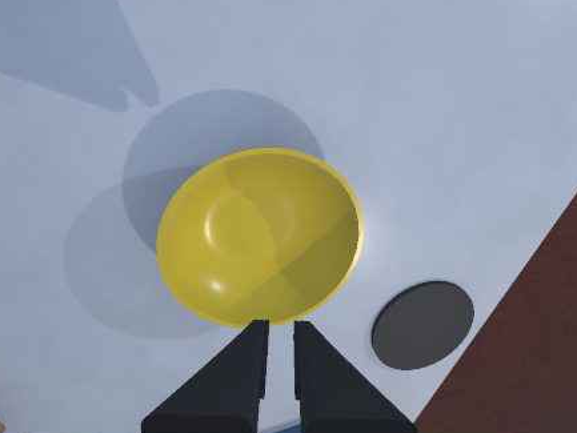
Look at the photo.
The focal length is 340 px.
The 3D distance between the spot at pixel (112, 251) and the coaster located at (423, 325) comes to 24.0 cm.
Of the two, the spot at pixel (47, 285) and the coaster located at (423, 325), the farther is the coaster located at (423, 325).
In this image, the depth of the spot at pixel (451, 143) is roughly 22.0 cm.
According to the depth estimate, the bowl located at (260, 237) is 21.9 cm from the camera.
